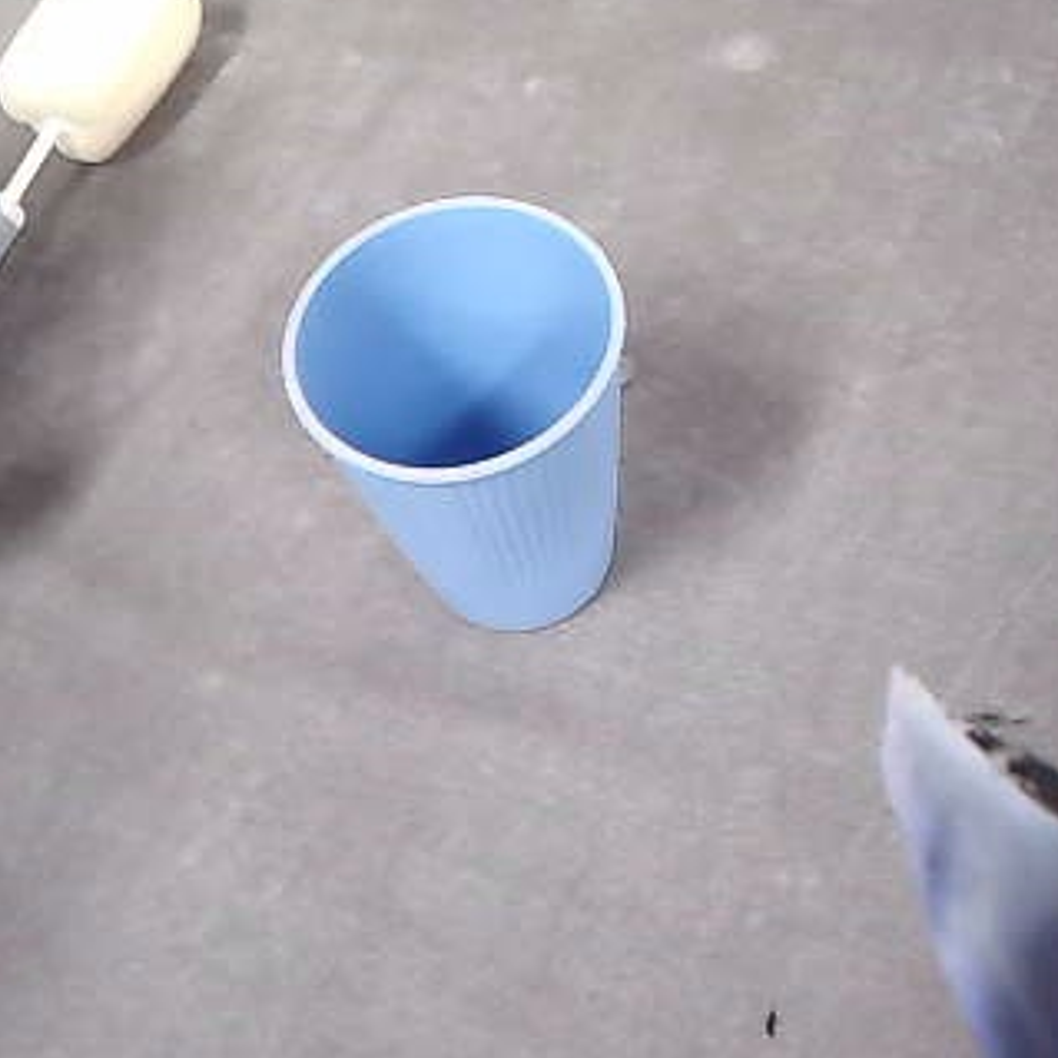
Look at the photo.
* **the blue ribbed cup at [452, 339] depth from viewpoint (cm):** 40.2
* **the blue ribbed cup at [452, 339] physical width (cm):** 7.7
